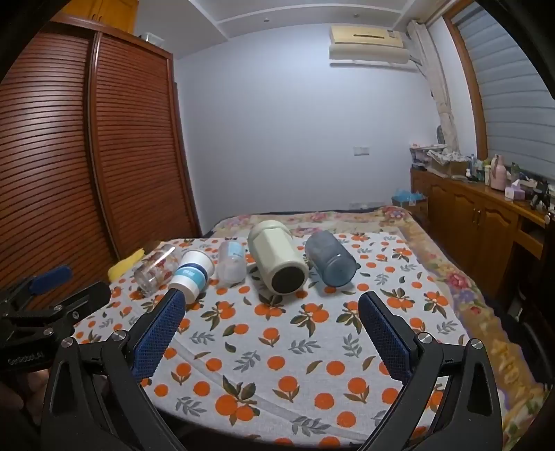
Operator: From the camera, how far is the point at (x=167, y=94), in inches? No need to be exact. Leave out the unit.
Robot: 44
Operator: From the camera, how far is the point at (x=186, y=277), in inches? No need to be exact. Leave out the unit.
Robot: 13
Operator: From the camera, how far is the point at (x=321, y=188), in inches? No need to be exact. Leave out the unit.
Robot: 89
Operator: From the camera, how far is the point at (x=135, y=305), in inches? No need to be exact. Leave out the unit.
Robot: 13
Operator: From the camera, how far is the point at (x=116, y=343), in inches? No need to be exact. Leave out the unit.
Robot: 2
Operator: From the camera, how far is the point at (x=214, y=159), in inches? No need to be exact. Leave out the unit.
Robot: 92
